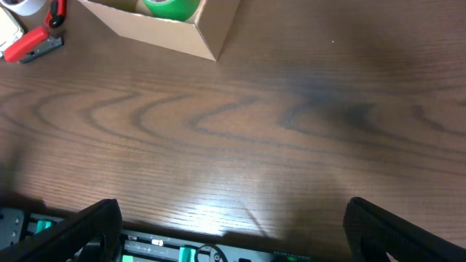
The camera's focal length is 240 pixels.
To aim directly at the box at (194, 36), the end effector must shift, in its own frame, up.
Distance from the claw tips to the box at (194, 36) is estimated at 10.4 in.
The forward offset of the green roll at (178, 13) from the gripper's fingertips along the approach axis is 13.3 in.
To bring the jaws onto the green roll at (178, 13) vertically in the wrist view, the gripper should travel 3.3 in up.
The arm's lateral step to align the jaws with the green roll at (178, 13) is 3.3 in to the left.
